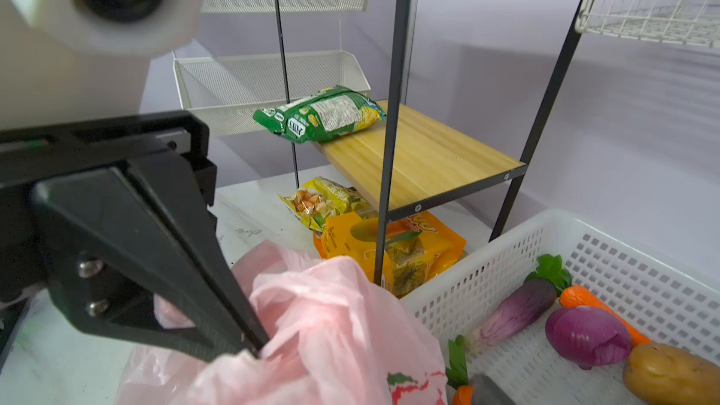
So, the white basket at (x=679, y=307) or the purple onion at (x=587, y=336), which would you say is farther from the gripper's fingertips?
white basket
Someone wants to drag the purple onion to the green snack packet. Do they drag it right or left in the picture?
left
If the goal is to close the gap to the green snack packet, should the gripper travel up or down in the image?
up
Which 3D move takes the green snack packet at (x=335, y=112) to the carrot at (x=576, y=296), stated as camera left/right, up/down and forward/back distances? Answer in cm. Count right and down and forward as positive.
(+30.9, +22.7, -1.6)
